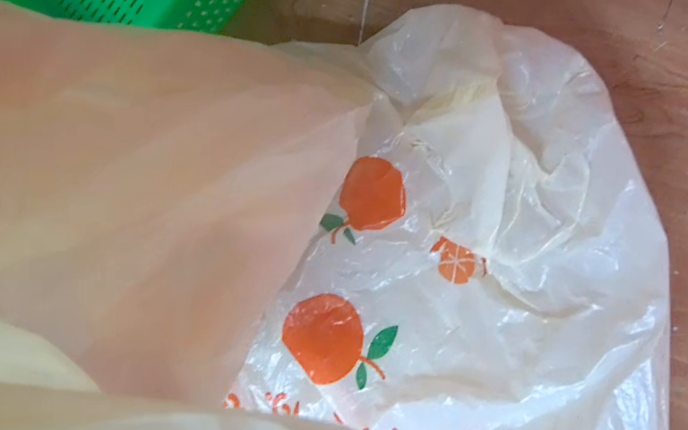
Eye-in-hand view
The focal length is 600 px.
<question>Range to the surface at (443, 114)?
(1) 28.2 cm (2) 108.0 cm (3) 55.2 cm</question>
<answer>(1)</answer>
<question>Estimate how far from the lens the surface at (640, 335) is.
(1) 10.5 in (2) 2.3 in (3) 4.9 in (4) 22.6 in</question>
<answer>(1)</answer>
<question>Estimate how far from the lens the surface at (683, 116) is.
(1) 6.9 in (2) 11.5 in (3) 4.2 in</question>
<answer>(2)</answer>
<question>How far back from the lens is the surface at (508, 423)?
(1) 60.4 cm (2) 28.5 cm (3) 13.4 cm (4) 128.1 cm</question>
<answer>(2)</answer>
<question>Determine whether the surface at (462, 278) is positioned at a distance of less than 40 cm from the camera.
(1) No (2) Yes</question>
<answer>(2)</answer>
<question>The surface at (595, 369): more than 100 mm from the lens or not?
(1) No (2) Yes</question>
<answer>(2)</answer>
